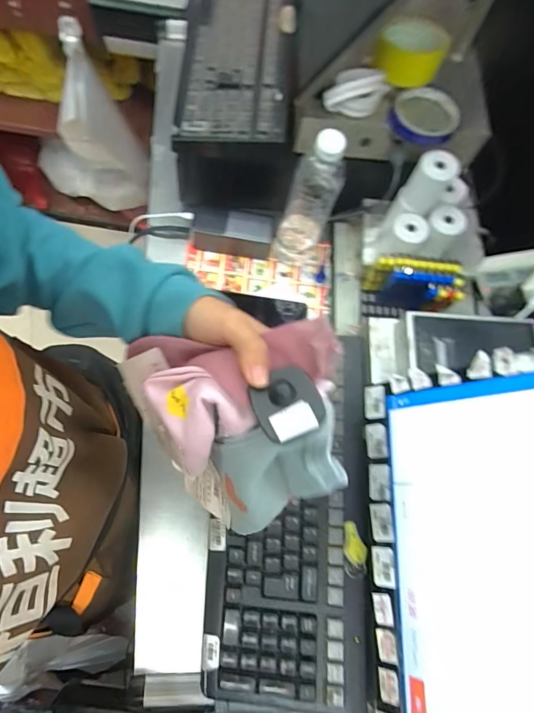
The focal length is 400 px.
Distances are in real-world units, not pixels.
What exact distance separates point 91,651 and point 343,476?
65.8cm

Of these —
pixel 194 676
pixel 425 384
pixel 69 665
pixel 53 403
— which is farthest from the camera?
pixel 69 665

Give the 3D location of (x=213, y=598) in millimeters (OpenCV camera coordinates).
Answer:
(-58, 257, 394)

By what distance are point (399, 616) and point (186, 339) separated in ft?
0.97

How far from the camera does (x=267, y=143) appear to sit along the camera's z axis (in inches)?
22.87

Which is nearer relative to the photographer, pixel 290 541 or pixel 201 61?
pixel 290 541

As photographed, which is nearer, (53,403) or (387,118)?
(53,403)

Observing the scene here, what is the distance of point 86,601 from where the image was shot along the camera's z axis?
41.7 centimetres

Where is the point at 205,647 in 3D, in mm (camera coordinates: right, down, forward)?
(-64, 299, 376)

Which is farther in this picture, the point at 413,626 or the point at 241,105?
the point at 241,105

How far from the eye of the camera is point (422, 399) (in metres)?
0.39

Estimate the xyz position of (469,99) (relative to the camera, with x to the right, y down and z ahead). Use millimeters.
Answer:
(260, -330, 599)

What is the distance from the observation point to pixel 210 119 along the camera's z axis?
0.59 meters

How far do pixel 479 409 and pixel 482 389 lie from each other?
1.7cm

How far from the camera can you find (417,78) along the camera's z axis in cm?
57.7

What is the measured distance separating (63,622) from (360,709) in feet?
1.06

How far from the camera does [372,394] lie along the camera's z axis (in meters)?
0.42

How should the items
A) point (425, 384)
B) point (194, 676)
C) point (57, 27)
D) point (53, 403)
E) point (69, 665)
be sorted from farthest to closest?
point (57, 27)
point (69, 665)
point (194, 676)
point (425, 384)
point (53, 403)

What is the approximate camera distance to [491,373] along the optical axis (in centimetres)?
34.8

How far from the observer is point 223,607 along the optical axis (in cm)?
38.7

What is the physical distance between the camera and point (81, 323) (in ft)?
1.15

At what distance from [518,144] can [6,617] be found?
88.0cm

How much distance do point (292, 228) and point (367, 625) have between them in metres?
0.56
